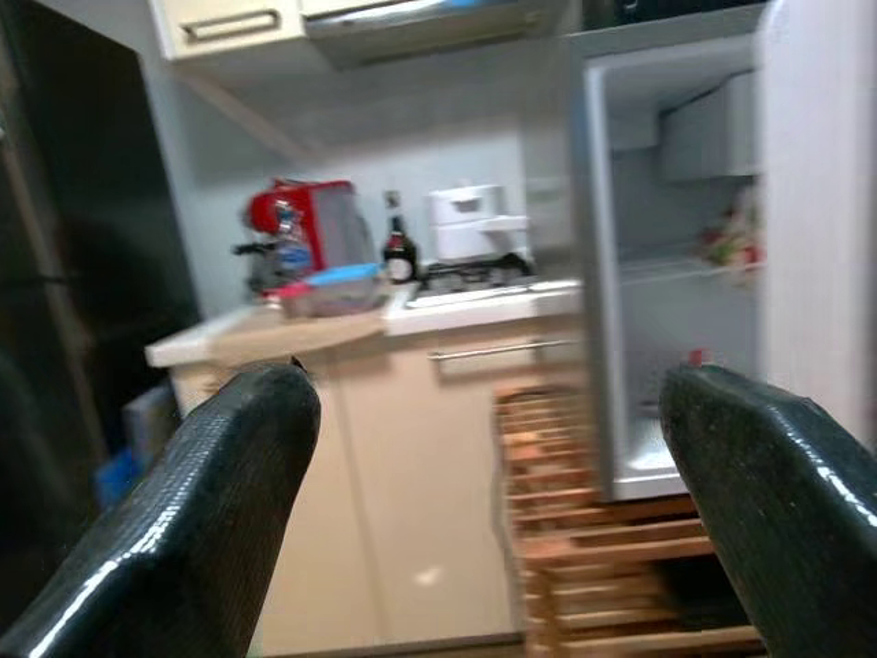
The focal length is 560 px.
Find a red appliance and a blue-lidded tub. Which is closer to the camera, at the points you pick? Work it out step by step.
Red appliance: pixel (339, 239), depth: about 126.7 cm
Blue-lidded tub: pixel (348, 288), depth: about 102.6 cm
Depths: 102.6 < 126.7
Closer: blue-lidded tub
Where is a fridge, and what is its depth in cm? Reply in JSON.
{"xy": [77, 280], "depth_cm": 96.3}
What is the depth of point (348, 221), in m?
1.29
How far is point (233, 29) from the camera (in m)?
1.07
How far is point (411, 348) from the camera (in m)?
0.99
